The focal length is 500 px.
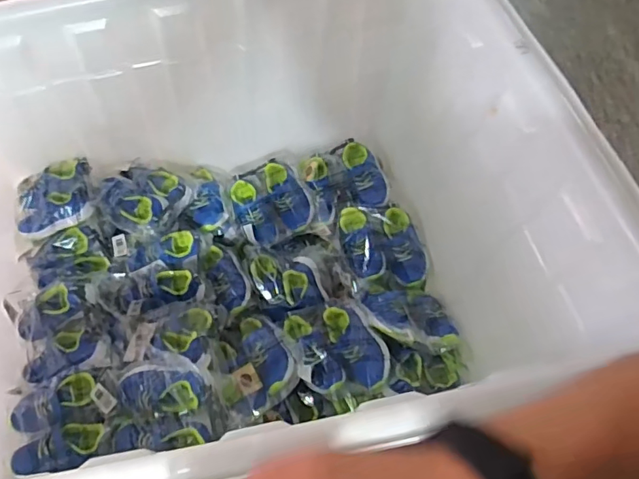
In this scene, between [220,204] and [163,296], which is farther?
[220,204]

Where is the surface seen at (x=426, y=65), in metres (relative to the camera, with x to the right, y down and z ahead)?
(0.178, -0.301, 0.901)

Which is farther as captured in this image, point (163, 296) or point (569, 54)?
point (569, 54)

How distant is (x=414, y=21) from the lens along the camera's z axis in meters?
0.896

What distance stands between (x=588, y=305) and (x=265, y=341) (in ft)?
1.695

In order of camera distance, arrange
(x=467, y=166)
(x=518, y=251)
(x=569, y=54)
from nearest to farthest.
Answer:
(x=518, y=251) < (x=467, y=166) < (x=569, y=54)

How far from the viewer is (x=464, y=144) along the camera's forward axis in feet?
2.823

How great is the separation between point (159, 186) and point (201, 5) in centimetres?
39.1

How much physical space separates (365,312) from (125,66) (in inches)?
25.04

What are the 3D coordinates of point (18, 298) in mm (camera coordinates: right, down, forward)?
(-577, 113, 898)

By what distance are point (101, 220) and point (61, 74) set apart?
0.993 ft

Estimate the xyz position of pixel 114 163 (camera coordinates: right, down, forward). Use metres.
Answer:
(-0.446, -0.165, 1.043)

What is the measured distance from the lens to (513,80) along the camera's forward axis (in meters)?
0.732

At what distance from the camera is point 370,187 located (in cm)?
112.2

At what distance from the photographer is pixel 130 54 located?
33.09 inches

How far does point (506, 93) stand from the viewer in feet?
2.459

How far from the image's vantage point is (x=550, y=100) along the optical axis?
0.679m

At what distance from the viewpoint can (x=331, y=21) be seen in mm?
902

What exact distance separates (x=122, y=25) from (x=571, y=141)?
0.687 m

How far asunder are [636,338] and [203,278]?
690mm

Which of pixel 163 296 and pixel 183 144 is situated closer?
pixel 163 296

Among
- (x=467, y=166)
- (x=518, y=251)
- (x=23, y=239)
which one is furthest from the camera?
(x=23, y=239)

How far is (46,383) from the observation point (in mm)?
833
